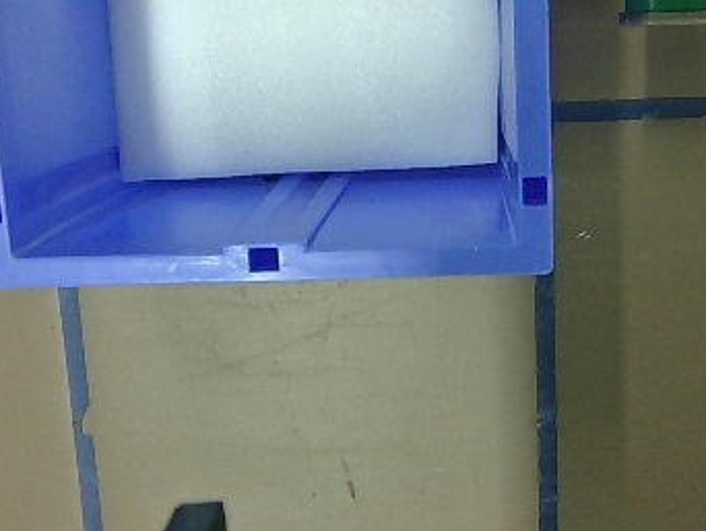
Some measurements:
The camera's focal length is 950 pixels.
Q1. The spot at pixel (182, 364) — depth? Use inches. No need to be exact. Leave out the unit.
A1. 20

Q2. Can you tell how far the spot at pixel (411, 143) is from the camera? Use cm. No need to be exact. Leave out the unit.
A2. 42

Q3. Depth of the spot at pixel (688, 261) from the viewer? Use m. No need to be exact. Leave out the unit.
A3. 0.46

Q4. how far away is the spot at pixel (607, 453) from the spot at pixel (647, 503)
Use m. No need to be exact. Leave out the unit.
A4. 0.03

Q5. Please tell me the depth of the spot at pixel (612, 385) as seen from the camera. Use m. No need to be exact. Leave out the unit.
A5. 0.48

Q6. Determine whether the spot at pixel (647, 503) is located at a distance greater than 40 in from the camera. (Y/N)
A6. N

